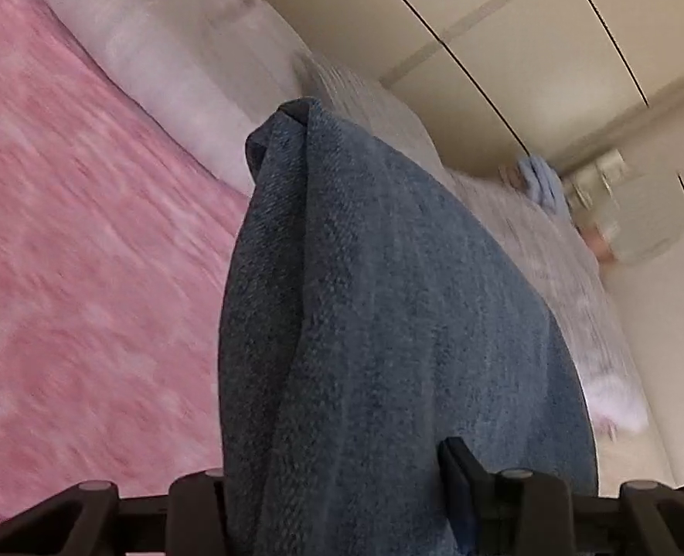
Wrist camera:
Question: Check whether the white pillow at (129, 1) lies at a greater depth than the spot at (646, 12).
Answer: no

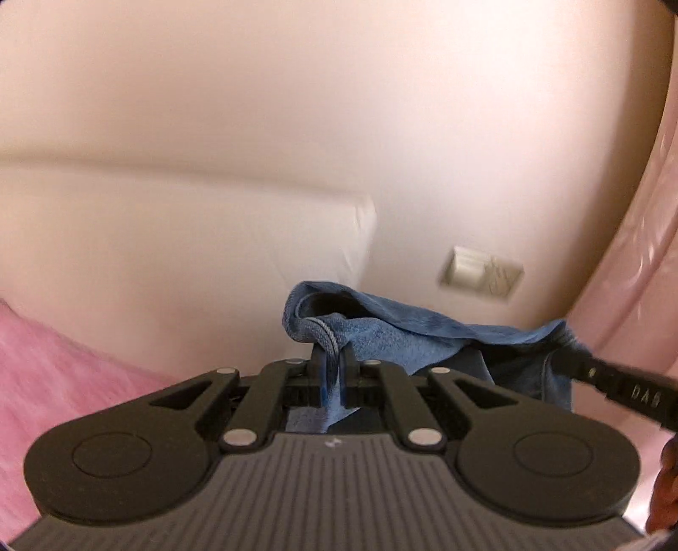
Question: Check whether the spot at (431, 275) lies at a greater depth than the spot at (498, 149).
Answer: yes

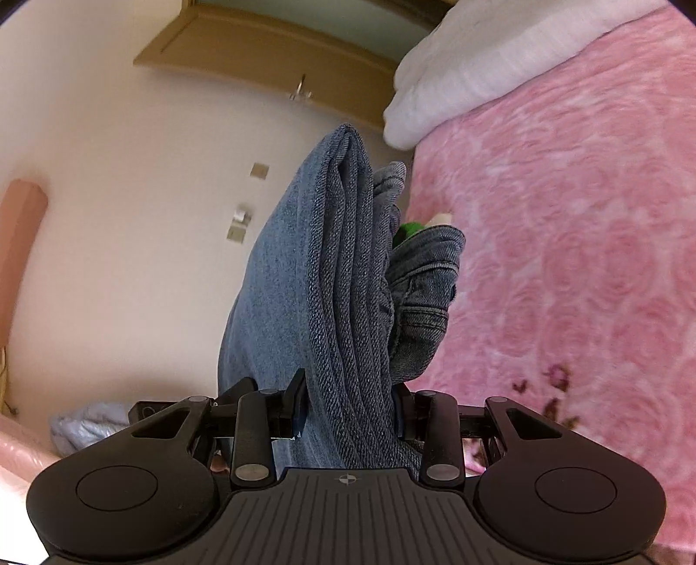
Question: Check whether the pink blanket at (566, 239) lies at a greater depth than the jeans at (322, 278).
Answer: yes

